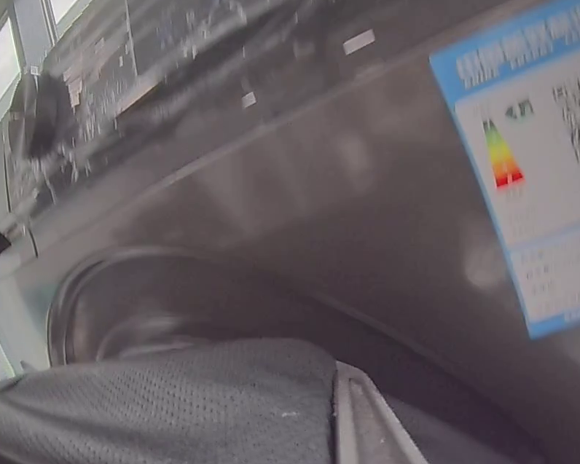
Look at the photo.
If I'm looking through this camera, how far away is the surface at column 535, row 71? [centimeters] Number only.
10

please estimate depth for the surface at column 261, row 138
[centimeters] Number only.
15

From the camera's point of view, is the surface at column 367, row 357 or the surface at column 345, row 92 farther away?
surface at column 367, row 357

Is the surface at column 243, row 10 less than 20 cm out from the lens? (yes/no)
yes

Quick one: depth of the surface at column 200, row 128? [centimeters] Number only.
16

